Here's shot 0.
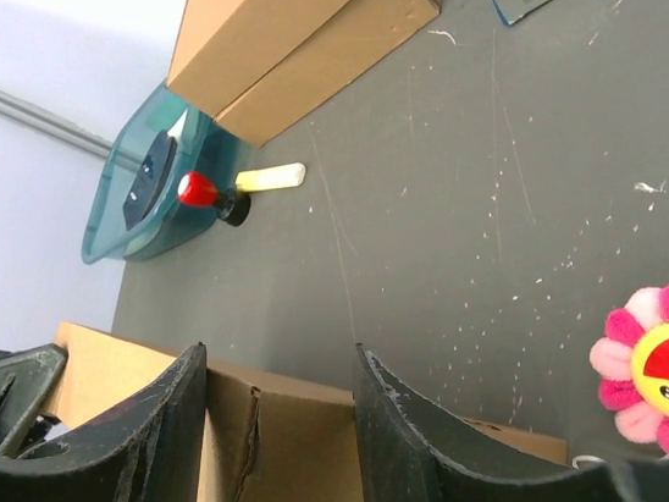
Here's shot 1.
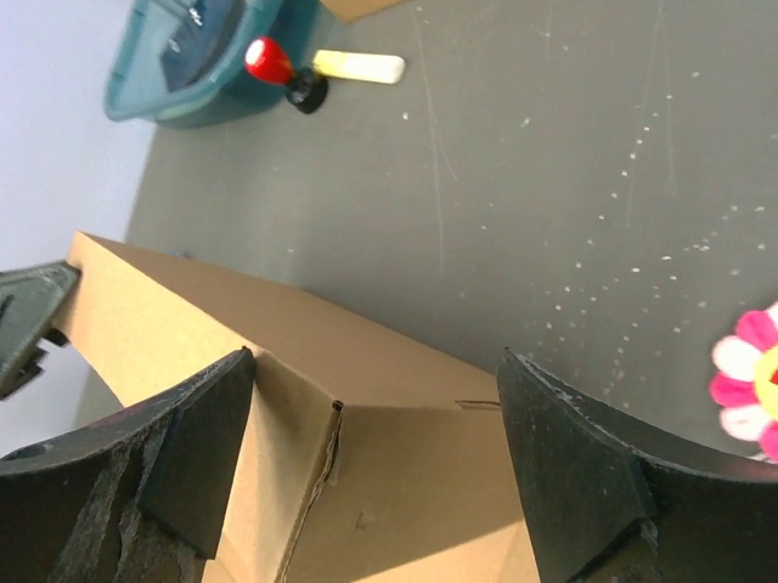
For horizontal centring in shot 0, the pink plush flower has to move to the left.
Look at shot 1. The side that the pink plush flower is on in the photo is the right.
